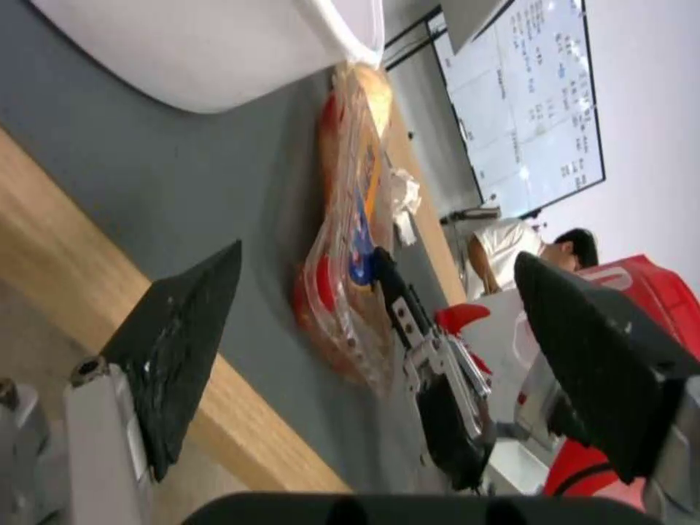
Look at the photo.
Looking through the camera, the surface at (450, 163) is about 126.2 inches away.
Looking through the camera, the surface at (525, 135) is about 113.4 inches away.
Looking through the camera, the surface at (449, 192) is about 131.9 inches away.
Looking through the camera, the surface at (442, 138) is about 121.3 inches away.
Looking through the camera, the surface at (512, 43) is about 99.8 inches away.
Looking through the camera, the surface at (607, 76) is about 103.3 inches away.
